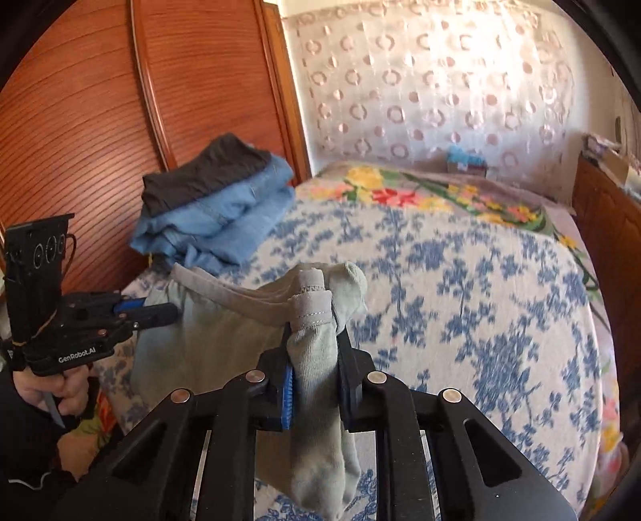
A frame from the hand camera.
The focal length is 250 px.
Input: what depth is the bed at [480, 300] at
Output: 21 cm
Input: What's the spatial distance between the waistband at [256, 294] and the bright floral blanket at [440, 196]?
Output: 108 cm
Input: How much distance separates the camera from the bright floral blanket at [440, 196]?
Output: 98 cm
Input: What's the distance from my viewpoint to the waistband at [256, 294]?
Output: 16 cm
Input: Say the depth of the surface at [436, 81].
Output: 127 cm
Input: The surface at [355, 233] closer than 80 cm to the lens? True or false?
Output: True
